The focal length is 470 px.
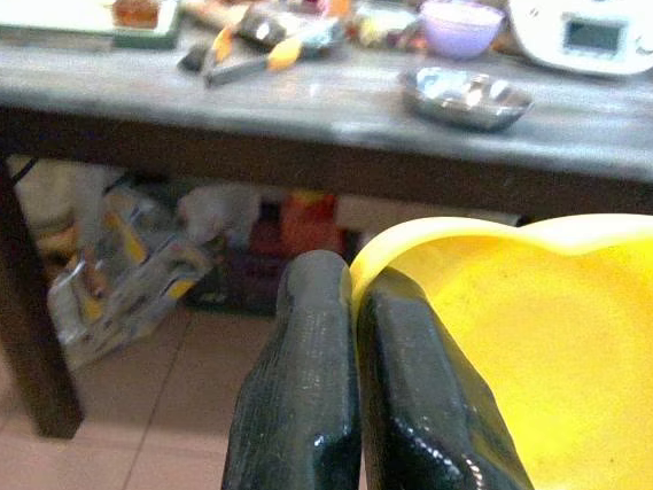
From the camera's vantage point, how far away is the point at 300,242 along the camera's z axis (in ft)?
3.745

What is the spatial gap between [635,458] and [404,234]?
0.353 ft

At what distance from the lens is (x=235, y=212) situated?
3.822ft

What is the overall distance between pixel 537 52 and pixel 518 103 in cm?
32.2

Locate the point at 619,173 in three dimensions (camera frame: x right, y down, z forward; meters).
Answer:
(0.309, -0.075, 0.495)

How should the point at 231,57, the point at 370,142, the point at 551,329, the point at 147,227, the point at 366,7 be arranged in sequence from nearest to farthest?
1. the point at 551,329
2. the point at 370,142
3. the point at 231,57
4. the point at 366,7
5. the point at 147,227

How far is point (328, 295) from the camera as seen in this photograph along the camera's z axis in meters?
0.077

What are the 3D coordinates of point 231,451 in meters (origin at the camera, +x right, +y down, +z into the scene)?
(-0.012, 0.027, 0.059)

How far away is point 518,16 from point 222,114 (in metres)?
0.604

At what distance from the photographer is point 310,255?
0.313 feet

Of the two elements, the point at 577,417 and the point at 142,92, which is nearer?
the point at 577,417

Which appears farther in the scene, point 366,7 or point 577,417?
point 366,7

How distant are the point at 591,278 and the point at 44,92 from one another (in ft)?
1.732

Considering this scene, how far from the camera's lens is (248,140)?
50.1 centimetres

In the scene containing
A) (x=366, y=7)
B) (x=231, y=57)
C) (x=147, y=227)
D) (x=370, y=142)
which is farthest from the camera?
(x=147, y=227)

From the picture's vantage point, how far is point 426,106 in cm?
50.9

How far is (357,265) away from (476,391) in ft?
0.126

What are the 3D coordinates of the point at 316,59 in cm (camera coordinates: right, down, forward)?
(-1.6, -28.0, 70.1)

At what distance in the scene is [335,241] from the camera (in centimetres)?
114.4

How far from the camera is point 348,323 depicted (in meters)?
0.071

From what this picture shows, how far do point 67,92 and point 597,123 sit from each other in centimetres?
62.5

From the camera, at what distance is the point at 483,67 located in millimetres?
787

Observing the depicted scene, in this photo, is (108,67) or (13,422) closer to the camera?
(108,67)
